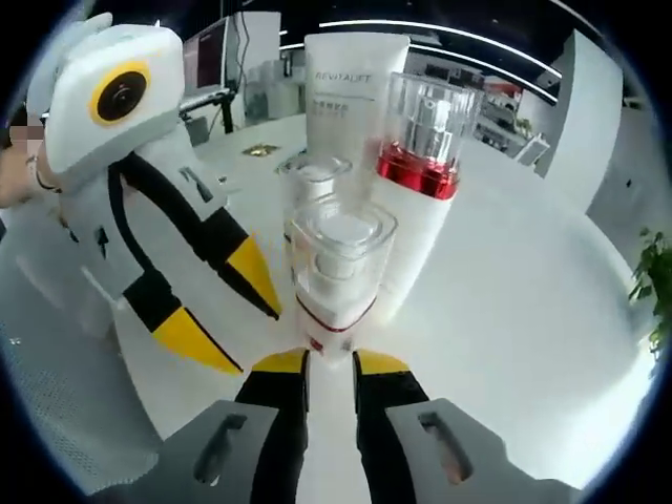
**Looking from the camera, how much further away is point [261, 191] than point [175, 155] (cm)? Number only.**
21.0

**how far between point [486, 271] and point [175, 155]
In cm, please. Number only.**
30.4

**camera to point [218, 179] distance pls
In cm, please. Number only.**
32.9

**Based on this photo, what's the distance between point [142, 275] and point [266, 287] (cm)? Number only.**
6.7

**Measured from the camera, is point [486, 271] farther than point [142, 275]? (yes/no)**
yes

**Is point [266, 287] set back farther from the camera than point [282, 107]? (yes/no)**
no

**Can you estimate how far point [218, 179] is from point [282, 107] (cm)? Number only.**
342.2

